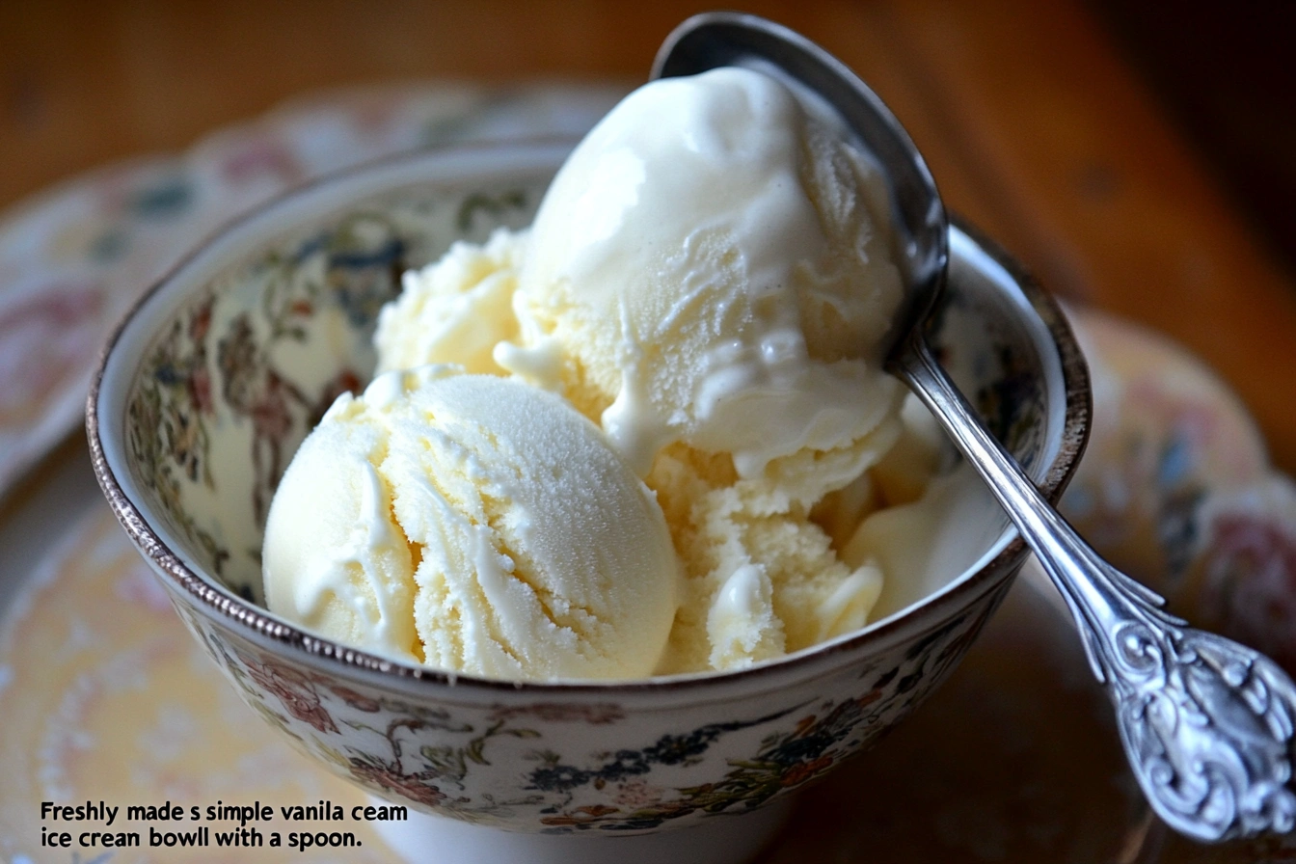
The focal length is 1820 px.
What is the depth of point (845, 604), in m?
0.254
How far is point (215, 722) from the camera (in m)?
0.286
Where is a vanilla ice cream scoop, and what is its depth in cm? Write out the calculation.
Pixel: (473, 532)
Edge pixels: (283, 482), (675, 587)
Apparent size = sqrt((675 - 283)^2 + (587 - 482)^2) = 406 px
Physical size ≈ 5.4 cm
Distance = focal length * physical size / apparent size = 1820 * 5.4 / 406 = 24.2 cm
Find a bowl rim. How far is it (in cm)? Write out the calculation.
Pixel: (553, 689)
Edge pixels: (109, 502), (1073, 472)
Apparent size = sqrt((1073 - 109)^2 + (502 - 472)^2) = 964 px
Physical size ≈ 11.9 cm
Distance = focal length * physical size / apparent size = 1820 * 11.9 / 964 = 22.5 cm
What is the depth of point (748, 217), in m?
0.255
